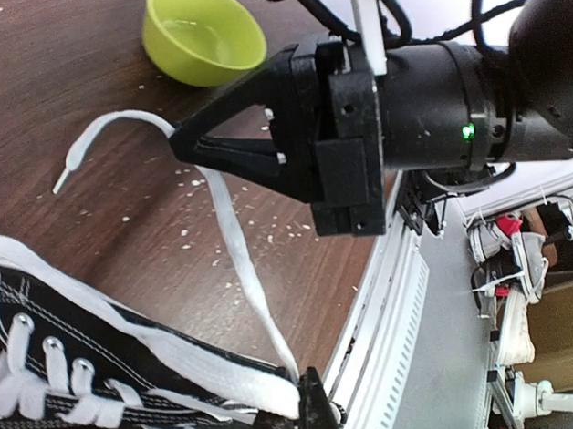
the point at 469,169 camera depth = 0.118 meters
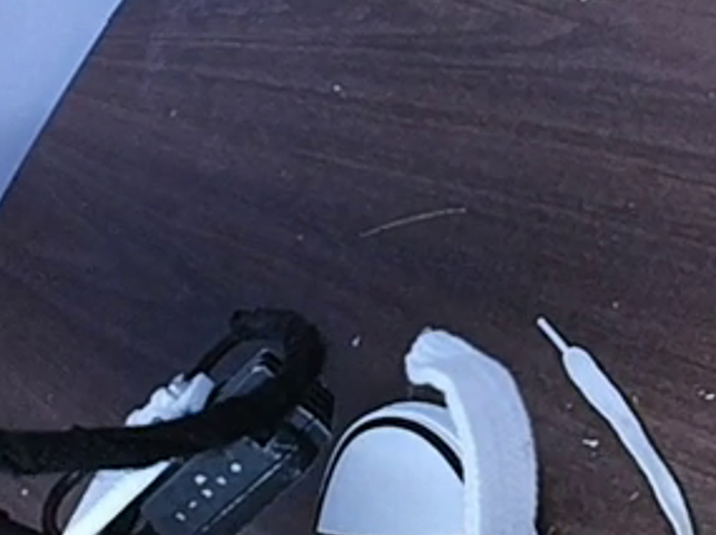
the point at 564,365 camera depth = 0.329 meters
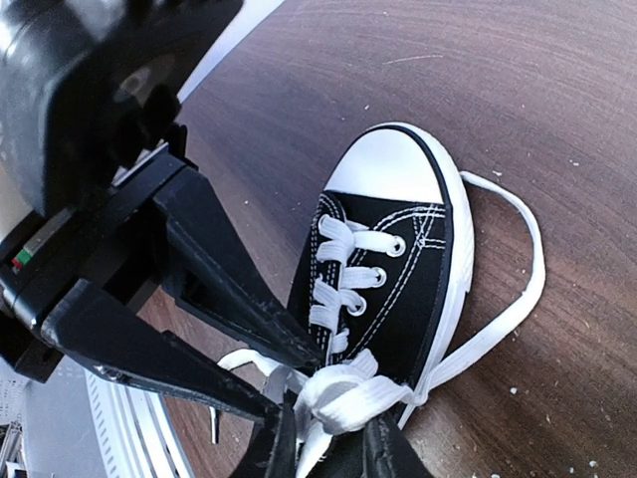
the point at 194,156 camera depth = 0.376 meters
